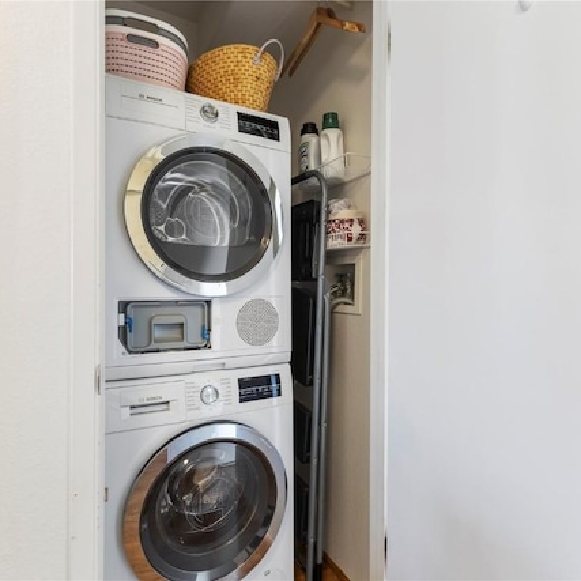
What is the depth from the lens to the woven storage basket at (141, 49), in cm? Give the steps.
Edge pixels: (105, 38), (188, 59)
Physical size across the line of sight ≈ 24.9 cm
Apparent size = √((188 − 105)² + (59 − 38)²) = 86 px
Focal length ≈ 370 px
Depth = focal length × physical size / apparent size = 370 × 24.9 / 86 = 107.1 cm
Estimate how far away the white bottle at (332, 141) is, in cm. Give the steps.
Edge pixels: (331, 111), (333, 179)
Physical size across the line of sight ≈ 24.7 cm
Apparent size = √((333 − 331)² + (179 − 111)²) = 68 px
Depth = focal length × physical size / apparent size = 370 × 24.7 / 68 = 134.4 cm
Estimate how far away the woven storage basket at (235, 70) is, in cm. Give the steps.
Edge pixels: (188, 75), (281, 75)
Physical size across the line of sight ≈ 30.8 cm
Apparent size = 281 − 188 = 93 px
Depth = focal length × physical size / apparent size = 370 × 30.8 / 93 = 122.5 cm
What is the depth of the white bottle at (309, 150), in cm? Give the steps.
Edge pixels: (309, 122), (309, 171)
Physical size across the line of sight ≈ 18.7 cm
Apparent size = 171 − 122 = 49 px
Depth = focal length × physical size / apparent size = 370 × 18.7 / 49 = 141.2 cm
